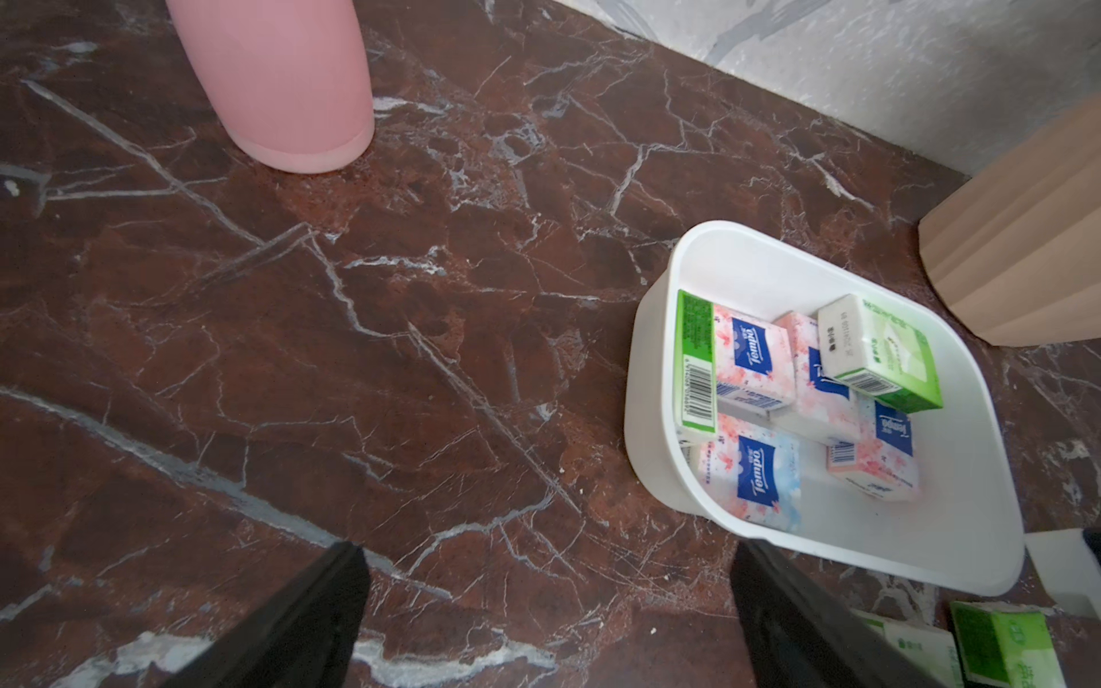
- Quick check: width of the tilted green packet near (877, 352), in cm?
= 5.6
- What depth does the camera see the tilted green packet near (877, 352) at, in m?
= 0.240
